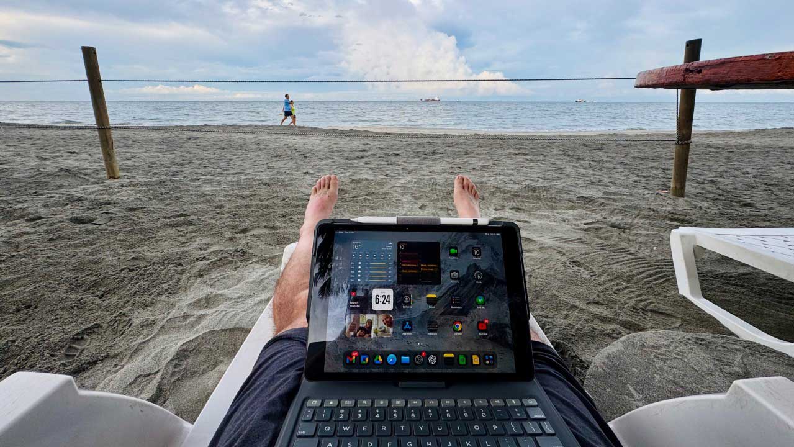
To pick up the white stylus pen at 421,221, how wide is it across? Measure in meters. Format: JSON
=> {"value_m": 0.008}
What's the biggest dimension of the white stylus pen at 421,221? Measure in meters. Format: JSON
=> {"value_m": 0.169}
What length does the tablet at 418,303 have? Measure in meters. Format: JSON
=> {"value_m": 0.253}
